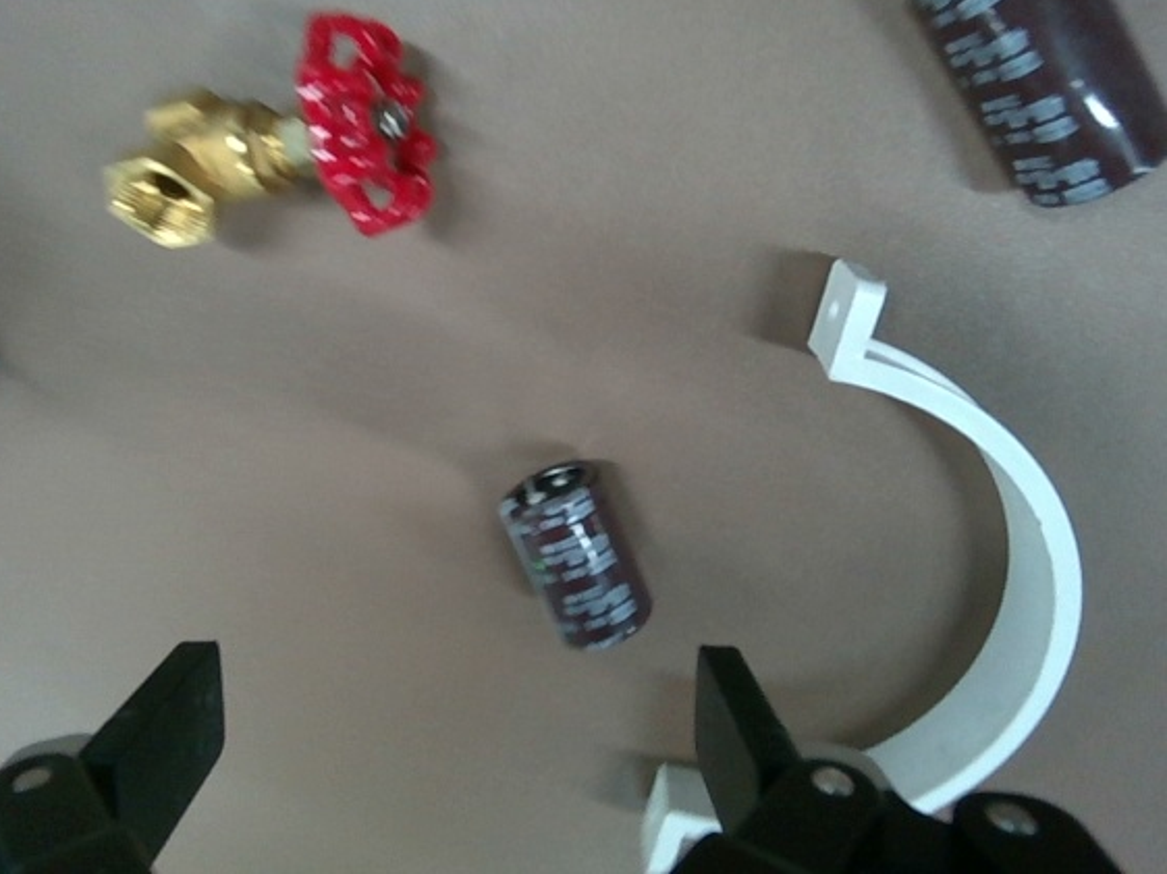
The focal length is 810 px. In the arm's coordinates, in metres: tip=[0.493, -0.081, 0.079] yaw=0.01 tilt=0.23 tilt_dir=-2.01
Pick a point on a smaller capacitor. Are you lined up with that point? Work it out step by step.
Smaller capacitor: pixel (578, 555)
Spot straight below the gripper: (503, 506)
Error right in the image ≈ 0.023 m
Error up in the image ≈ -0.003 m
Image right, in the arm's axes = (cos(yaw), sin(yaw)) = (cos(0.01), sin(0.01)) = (1.000, 0.010)
Image up, in the arm's axes = (-sin(yaw), cos(yaw)) = (-0.010, 1.000)
Move = error right × image right + error up × image up = 0.023 × (1.000, 0.010) + (-0.003) × (-0.010, 1.000) = (0.023, -0.003) m
Goal = tip + move = (0.493, -0.081) + (0.023, -0.003) = (0.516, -0.084) m
Length of the move = √(0.023² + (-0.003)²) = 0.023 m
Lined up (within 0.02 m)? 0.023 ≥ 0.02, so no
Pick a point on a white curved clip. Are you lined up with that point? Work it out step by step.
White curved clip: pixel (1041, 584)
Spot straight below the gripper: (503, 506)
Error right in the image ≈ 0.149 m
Error up in the image ≈ -0.010 m
Image right, in the arm's axes = (cos(yaw), sin(yaw)) = (cos(0.01), sin(0.01)) = (1.000, 0.010)
Image up, in the arm's axes = (-sin(yaw), cos(yaw)) = (-0.010, 1.000)
Move = error right × image right + error up × image up = 0.149 × (1.000, 0.010) + (-0.010) × (-0.010, 1.000) = (0.149, -0.009) m
Goal = tip + move = (0.493, -0.081) + (0.149, -0.009) = (0.642, -0.090) m
Length of the move = √(0.149² + (-0.009)²) = 0.149 m
Lined up (within 0.02 m)? 0.149 ≥ 0.02, so no
